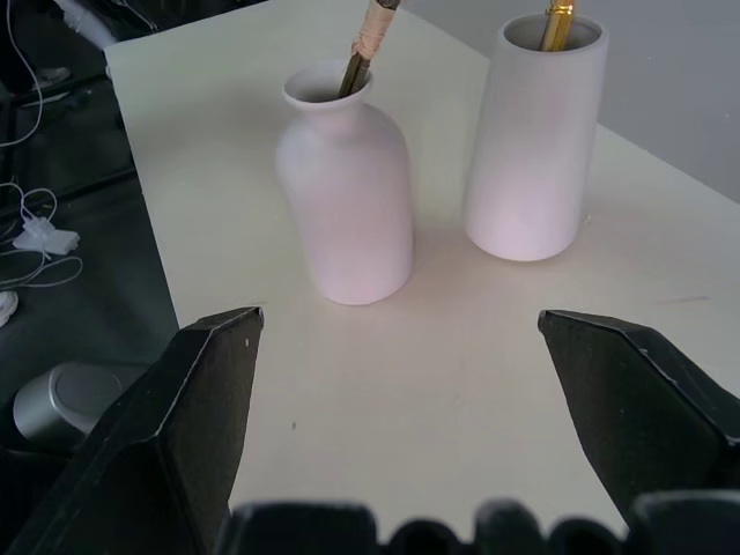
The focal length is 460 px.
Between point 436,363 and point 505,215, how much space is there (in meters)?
0.104

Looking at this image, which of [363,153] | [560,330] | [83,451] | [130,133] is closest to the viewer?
[83,451]

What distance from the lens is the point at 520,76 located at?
235 millimetres

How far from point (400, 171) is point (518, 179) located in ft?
0.253

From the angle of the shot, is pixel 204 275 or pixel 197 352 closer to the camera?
pixel 197 352

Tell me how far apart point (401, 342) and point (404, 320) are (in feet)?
0.054

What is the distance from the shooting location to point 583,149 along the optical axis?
0.258 metres

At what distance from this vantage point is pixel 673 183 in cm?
35.8

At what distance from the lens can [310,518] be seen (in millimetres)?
49

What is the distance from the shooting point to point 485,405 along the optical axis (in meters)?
0.254

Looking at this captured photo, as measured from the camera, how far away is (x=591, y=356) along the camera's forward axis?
0.275 ft

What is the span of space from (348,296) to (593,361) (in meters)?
0.223

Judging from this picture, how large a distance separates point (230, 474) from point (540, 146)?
23.9cm

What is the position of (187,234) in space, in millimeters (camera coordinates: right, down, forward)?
(-143, -35, 370)

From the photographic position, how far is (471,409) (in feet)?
0.831

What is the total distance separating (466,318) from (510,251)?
5.6 centimetres

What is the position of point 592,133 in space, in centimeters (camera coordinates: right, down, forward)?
(13.0, -8.2, 25.7)

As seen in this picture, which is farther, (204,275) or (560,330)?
(204,275)

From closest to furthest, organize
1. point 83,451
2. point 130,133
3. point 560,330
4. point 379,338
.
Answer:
point 83,451 → point 560,330 → point 379,338 → point 130,133

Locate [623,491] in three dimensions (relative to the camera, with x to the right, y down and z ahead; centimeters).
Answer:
(4.2, 3.5, 7.4)

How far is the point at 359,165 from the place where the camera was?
0.754 ft

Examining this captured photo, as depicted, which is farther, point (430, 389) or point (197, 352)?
point (430, 389)

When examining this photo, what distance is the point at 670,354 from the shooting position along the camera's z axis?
0.070 m
